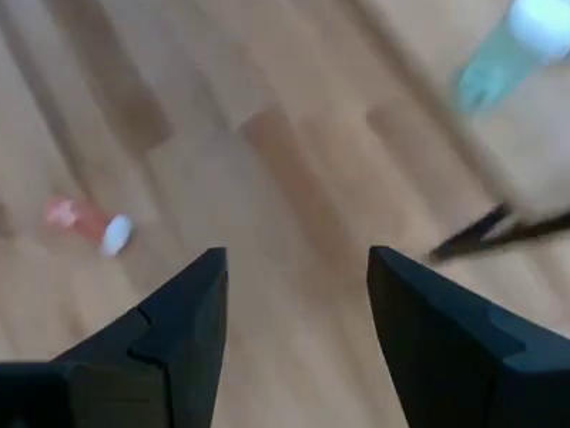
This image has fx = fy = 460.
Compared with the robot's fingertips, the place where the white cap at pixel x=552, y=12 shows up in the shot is higher.
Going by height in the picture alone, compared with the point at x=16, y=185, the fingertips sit lower.
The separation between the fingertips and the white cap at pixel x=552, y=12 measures 13.1 centimetres.
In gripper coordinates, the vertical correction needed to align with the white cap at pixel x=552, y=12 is 5.6 centimetres up.
